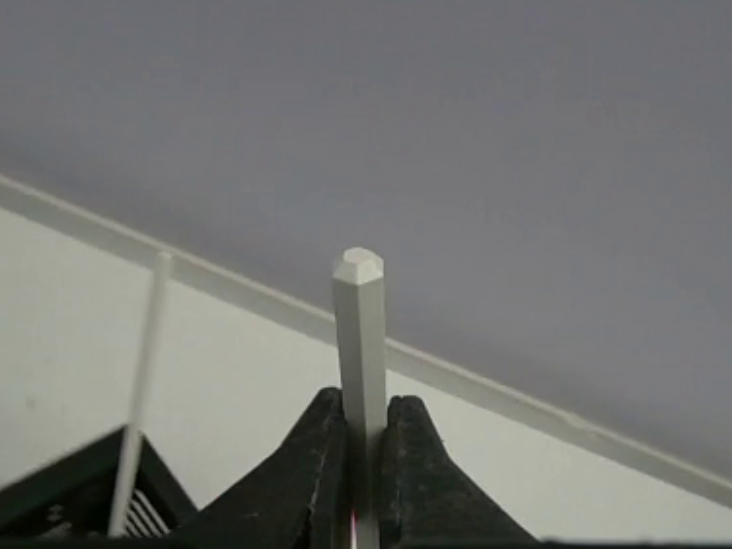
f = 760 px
Would you say the spot at (586, 119) sits under 20 centimetres away from the camera?
Options: No | Yes
No
What's the distance to the white stick at (357, 328) from the camera position?
Options: 5.6 centimetres | 11.3 centimetres
11.3 centimetres
Compared with the black caddy at (71, 503), is the spot at (376, 41) farther from the camera?
Options: Yes | No
Yes
Which is closer to where the photo was taken from, the spot at (150, 470) or the spot at (629, 63)?
Options: the spot at (150, 470) | the spot at (629, 63)
the spot at (150, 470)
From where this photo was taken, how far away is the spot at (250, 316)?
Options: 40.2 centimetres | 59.9 centimetres | 26.9 centimetres | 18.0 centimetres
59.9 centimetres
